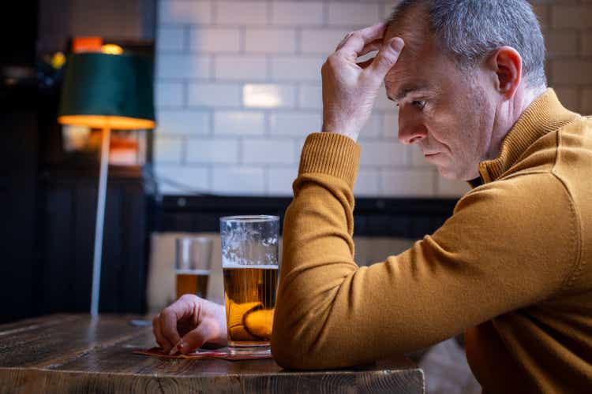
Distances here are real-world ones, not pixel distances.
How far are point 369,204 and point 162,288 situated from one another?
1016 mm

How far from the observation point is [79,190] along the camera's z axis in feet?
10.7

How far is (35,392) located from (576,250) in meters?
0.64

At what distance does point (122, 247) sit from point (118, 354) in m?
2.27

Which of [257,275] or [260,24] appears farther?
[260,24]

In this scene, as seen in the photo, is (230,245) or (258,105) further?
(258,105)

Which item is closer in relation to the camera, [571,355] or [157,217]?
[571,355]

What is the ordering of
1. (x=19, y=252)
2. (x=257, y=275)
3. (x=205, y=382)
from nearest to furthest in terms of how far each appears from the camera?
(x=205, y=382) < (x=257, y=275) < (x=19, y=252)

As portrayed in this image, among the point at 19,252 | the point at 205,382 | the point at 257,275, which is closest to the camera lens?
the point at 205,382

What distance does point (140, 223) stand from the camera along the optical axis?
324cm

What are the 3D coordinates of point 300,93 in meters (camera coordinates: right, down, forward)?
(0.02, -0.51, 3.55)

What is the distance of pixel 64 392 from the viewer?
825 mm

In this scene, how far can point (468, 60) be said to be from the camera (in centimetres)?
105

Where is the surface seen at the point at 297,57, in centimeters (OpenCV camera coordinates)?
(1, -68, 355)

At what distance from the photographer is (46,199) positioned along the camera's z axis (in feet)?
10.8

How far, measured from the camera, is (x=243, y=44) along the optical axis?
354 centimetres

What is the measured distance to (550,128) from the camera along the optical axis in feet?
3.32

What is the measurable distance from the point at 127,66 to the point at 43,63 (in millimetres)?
571

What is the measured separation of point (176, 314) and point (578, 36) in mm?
3073

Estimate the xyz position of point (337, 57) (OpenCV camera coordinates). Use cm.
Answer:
(6, -20, 104)

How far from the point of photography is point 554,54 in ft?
11.6

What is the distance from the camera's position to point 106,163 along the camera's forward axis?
10.2 ft

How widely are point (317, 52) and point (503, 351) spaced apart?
9.00ft
